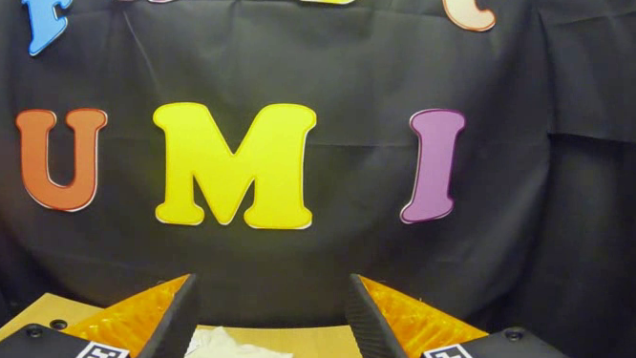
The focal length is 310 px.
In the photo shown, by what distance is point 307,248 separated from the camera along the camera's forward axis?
67.7cm

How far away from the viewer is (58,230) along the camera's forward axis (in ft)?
1.901

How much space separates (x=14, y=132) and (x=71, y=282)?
512 mm

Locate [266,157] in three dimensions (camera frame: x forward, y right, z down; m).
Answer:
(0.623, -0.105, -0.049)

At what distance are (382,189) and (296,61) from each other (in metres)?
0.373

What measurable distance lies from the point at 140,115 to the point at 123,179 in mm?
169

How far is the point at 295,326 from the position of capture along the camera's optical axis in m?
0.750

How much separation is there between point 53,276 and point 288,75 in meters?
0.927

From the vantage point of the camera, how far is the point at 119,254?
0.618 metres

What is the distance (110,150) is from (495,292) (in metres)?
1.171

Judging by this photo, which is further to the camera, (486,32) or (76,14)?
(486,32)

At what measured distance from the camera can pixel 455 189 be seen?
0.724m

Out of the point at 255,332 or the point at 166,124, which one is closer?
the point at 166,124

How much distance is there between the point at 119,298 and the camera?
0.646 meters

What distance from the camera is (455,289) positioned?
2.569 feet

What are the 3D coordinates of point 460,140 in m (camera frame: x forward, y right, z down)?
(0.704, 0.362, -0.100)

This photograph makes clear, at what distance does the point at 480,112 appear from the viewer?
2.315ft

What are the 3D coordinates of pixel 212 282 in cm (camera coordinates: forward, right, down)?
(67.3, -24.6, 29.0)

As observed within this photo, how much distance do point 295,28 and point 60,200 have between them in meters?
0.756

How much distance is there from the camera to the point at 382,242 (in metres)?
0.714
